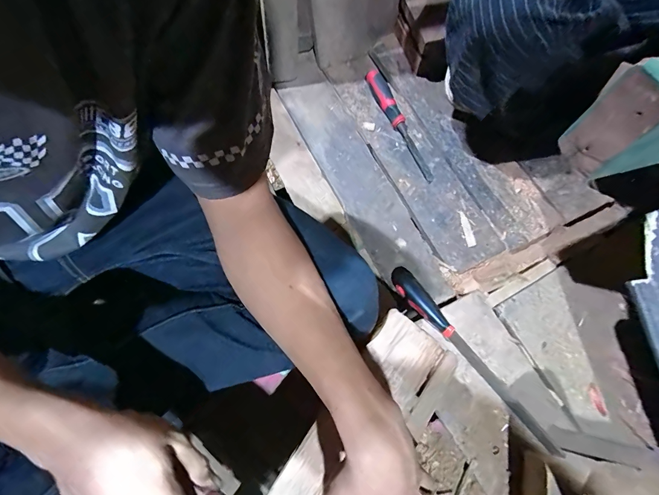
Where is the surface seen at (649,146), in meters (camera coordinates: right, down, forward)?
(0.308, -0.097, 0.326)

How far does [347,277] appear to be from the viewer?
34.1 cm

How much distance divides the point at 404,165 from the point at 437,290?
0.240m

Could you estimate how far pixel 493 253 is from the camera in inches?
21.85

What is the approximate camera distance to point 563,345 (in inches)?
19.93

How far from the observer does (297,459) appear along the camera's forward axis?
33.3cm

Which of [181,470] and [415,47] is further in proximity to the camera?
[415,47]

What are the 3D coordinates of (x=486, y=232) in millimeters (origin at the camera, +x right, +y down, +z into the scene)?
(263, -26, 568)

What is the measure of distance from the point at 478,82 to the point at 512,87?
4.8 cm

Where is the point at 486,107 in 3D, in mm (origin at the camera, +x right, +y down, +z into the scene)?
(253, -226, 545)

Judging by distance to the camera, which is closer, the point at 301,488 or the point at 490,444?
the point at 301,488

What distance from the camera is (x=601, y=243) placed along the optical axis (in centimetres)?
55.3

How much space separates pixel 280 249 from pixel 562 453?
1.485 feet

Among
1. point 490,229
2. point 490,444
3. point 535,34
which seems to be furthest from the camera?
point 490,229

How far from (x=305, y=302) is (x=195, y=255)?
180 mm

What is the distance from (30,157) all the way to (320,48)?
0.583 meters

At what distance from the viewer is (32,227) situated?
28.7cm

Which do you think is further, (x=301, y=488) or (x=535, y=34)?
(x=535, y=34)

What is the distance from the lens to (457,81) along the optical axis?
0.535 meters

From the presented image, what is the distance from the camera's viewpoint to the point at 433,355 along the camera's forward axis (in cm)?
38.3

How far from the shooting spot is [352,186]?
582 mm

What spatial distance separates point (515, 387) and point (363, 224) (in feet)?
1.043

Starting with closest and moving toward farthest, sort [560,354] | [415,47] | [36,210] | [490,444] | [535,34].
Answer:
1. [36,210]
2. [535,34]
3. [490,444]
4. [560,354]
5. [415,47]
